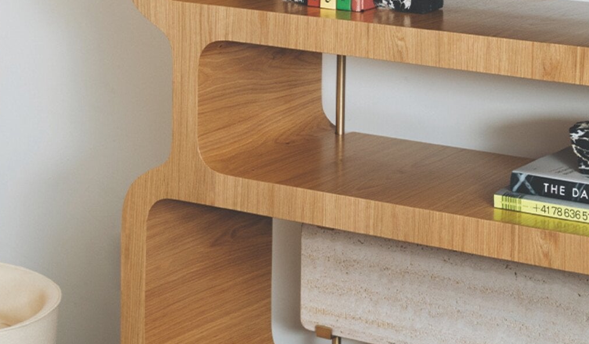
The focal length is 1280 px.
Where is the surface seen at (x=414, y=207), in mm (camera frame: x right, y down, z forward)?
(136, 41, 1462)

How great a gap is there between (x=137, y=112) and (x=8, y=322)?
0.43 meters

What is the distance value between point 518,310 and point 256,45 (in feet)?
1.63

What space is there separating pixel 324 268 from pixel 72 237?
617 mm

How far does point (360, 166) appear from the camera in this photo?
1.68 meters

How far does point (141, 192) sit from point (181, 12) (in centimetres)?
25

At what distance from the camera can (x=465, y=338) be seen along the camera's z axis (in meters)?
1.73

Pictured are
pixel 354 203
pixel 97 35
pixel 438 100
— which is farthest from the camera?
pixel 97 35

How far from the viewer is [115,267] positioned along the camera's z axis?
2225mm

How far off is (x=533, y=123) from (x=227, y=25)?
450 millimetres

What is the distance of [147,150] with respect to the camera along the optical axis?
2.14 m

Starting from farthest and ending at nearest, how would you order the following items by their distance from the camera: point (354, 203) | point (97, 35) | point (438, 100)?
point (97, 35) → point (438, 100) → point (354, 203)

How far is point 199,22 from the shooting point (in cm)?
159

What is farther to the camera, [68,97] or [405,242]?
[68,97]

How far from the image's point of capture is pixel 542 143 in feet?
5.67

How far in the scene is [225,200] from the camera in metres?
1.61

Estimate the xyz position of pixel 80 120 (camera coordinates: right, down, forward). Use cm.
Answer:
(-37, -9, 222)

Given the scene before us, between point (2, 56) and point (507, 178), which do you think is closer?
point (507, 178)

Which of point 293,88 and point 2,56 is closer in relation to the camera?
point 293,88

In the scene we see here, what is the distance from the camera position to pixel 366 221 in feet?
4.89

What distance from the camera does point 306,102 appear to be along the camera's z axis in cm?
186

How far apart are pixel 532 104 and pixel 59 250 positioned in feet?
3.16

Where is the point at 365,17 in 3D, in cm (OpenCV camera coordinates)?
(8, -18, 151)
